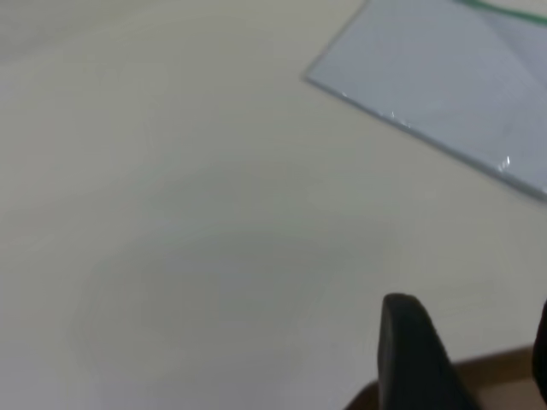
Point to the brown strip. -> (504, 376)
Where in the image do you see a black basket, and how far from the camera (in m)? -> No black basket in this image.
